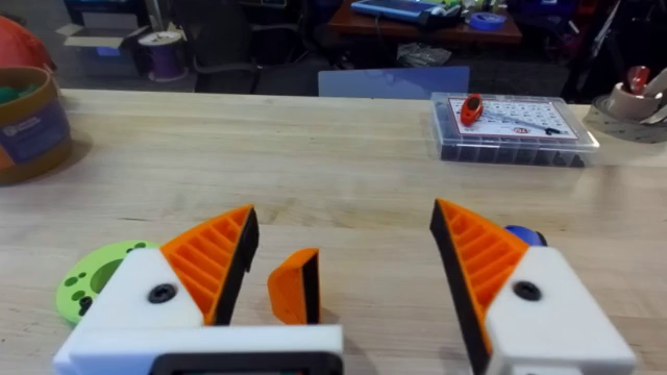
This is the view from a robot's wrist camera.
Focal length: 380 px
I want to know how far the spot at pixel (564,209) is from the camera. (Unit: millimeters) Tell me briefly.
Close to 436 millimeters.

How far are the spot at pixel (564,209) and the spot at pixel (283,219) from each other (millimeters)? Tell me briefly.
Roughly 319 millimeters in a straight line.

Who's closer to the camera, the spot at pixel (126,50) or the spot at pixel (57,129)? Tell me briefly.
It looks like the spot at pixel (57,129) is nearer.

